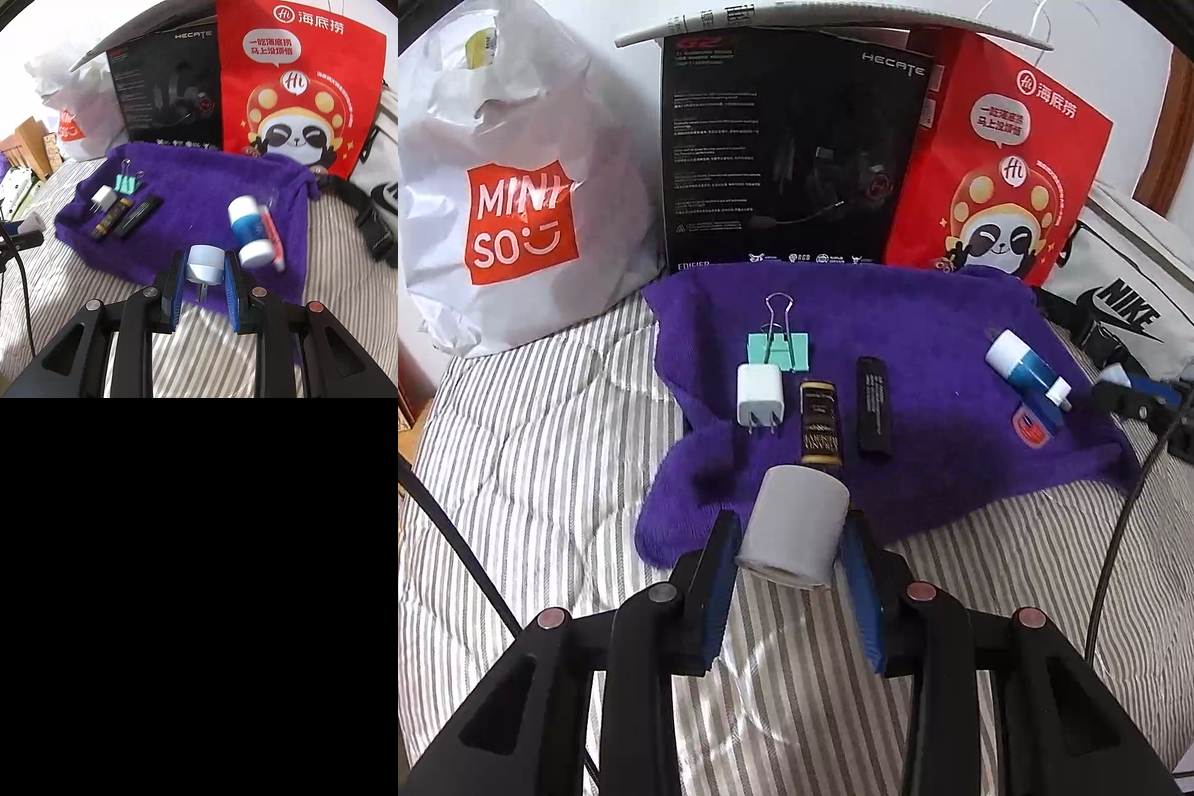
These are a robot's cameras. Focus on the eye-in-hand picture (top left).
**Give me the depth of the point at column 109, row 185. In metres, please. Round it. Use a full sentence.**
The distance from the camera to the point at column 109, row 185 is 0.31 m.

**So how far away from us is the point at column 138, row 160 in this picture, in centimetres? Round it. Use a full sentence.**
Relative to the camera, the point at column 138, row 160 sits at a depth of 33 cm.

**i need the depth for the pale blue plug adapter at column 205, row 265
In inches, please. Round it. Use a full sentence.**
Seen from the camera, the pale blue plug adapter at column 205, row 265 lies at a depth of 4 in.

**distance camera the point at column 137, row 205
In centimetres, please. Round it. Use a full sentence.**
The depth of the point at column 137, row 205 is 27 cm.

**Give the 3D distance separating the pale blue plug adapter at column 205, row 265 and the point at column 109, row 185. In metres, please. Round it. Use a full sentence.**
The distance separating the pale blue plug adapter at column 205, row 265 and the point at column 109, row 185 is roughly 0.27 m.

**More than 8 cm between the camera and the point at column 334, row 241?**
yes

